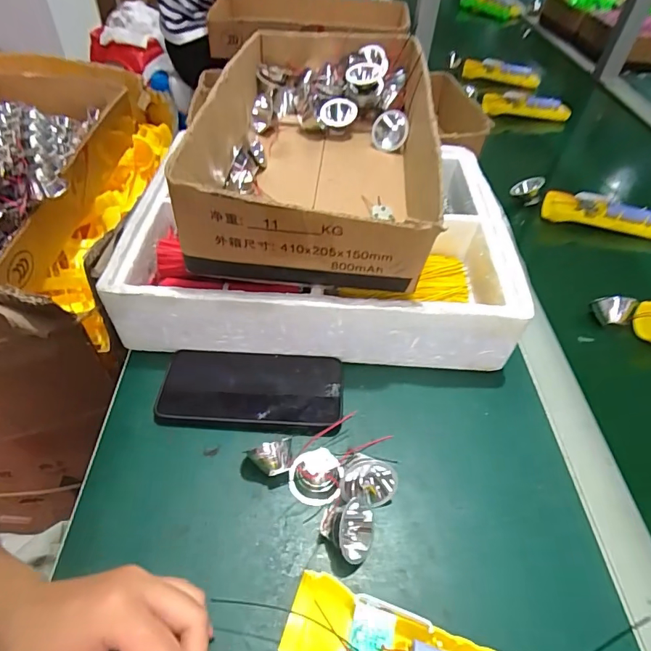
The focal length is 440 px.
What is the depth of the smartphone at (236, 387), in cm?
41.0
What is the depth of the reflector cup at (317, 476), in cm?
34.9
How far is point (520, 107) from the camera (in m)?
0.846
